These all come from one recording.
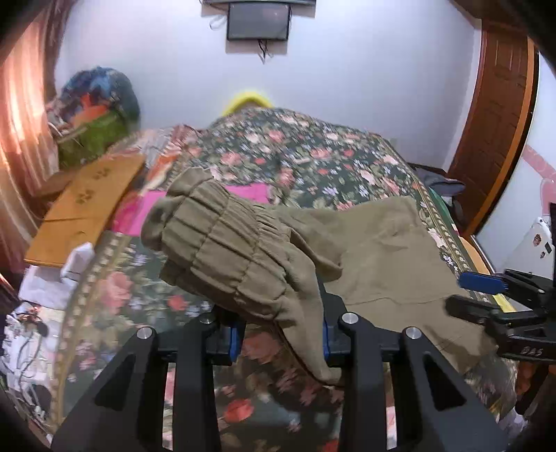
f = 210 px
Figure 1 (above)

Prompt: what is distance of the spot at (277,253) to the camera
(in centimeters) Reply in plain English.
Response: 8.7 cm.

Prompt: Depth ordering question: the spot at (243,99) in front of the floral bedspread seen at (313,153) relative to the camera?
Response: No

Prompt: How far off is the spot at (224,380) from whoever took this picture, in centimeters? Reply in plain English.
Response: 16.0 cm.

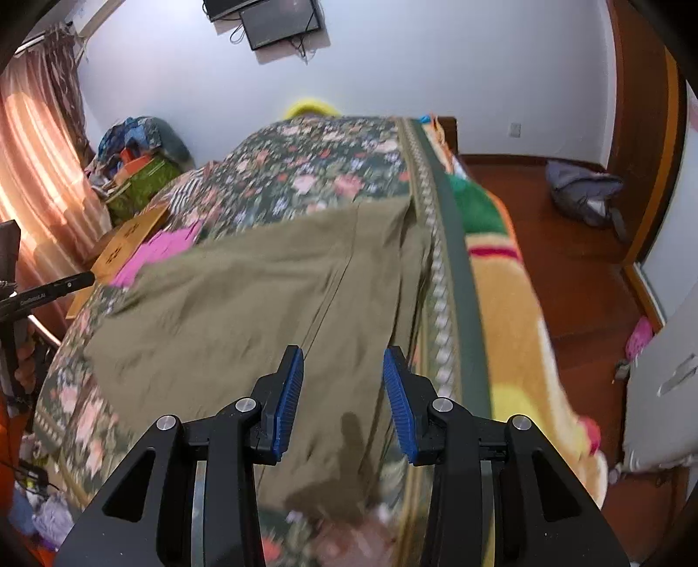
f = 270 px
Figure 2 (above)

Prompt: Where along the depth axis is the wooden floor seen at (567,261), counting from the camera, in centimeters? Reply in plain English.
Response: The wooden floor seen at (567,261) sits about 82.4 cm away.

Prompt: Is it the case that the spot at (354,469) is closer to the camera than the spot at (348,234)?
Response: Yes

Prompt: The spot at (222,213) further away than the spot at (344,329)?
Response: Yes

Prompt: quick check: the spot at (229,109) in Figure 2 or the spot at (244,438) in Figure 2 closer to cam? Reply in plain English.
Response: Pretty sure it's the spot at (244,438) in Figure 2.

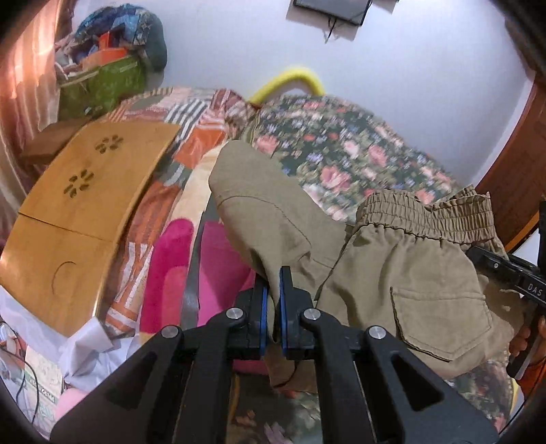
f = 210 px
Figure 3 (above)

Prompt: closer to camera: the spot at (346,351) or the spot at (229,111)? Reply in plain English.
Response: The spot at (346,351), it seems.

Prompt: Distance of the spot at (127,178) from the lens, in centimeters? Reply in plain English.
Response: Estimated at 31.3 cm.

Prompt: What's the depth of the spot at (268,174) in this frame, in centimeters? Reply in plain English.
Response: Looks like 14.3 cm.

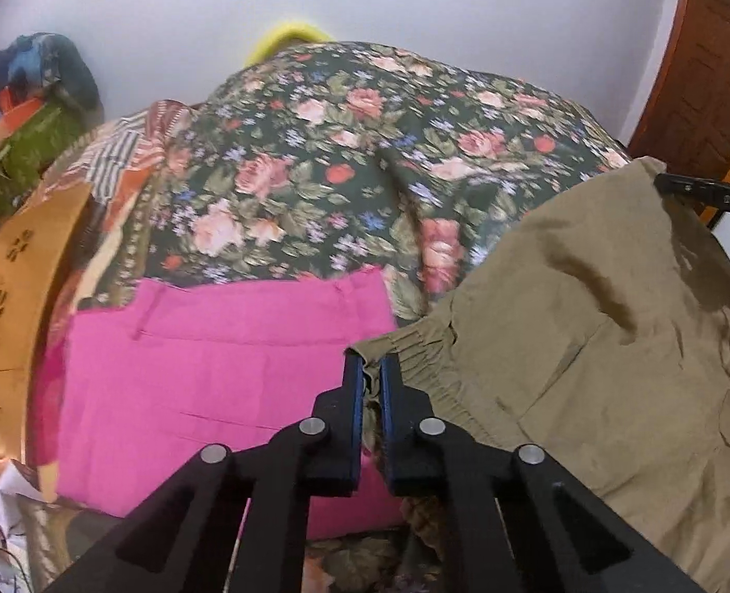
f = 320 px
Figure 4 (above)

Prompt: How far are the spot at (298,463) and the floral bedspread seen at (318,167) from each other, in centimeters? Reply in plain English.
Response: roughly 29.6 cm

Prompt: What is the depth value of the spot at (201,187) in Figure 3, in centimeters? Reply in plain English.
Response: About 33.6 cm from the camera.

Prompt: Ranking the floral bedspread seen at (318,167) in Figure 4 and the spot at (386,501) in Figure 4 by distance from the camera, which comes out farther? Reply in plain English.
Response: It's the floral bedspread seen at (318,167) in Figure 4.

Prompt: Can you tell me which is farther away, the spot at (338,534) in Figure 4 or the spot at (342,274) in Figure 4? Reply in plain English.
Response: I think the spot at (342,274) in Figure 4.

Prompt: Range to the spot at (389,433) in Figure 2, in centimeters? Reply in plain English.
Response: 17.3 cm.

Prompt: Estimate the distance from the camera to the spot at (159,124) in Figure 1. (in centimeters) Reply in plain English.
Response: About 132.8 cm.

